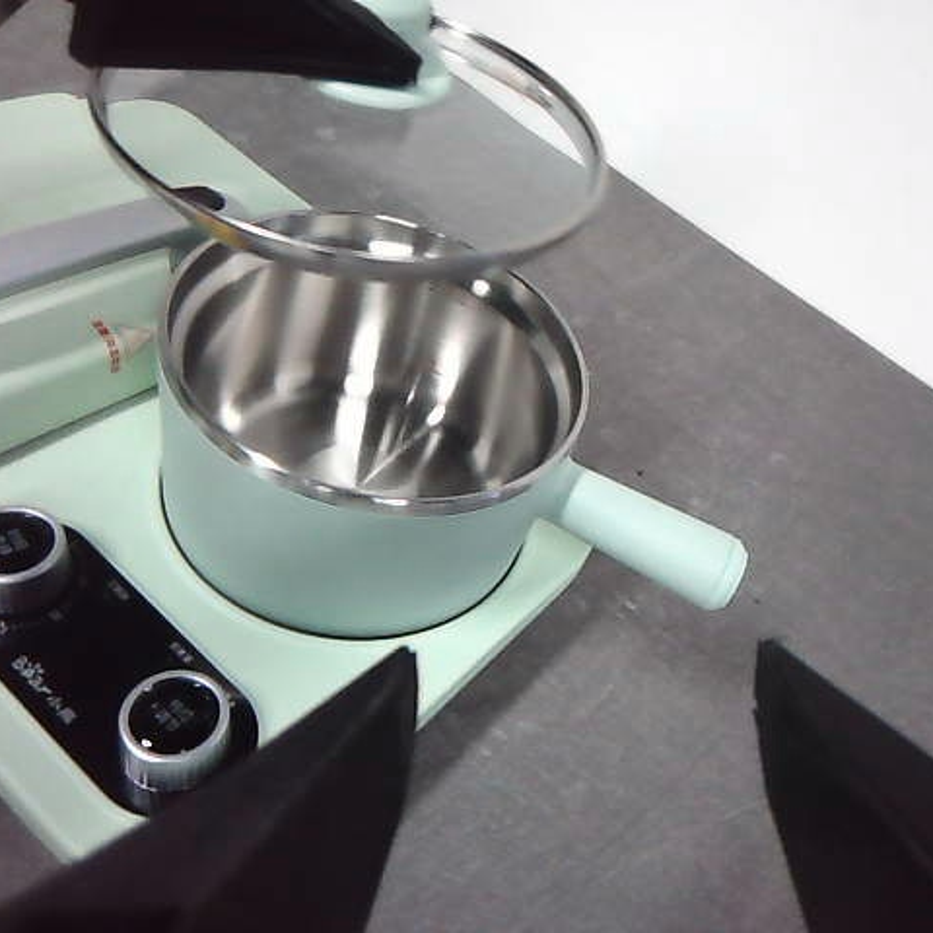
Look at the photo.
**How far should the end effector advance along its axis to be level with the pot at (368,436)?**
Approx. 9.6in.

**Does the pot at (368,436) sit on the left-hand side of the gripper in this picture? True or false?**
True.

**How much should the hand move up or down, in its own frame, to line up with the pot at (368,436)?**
Down by 2.0in.

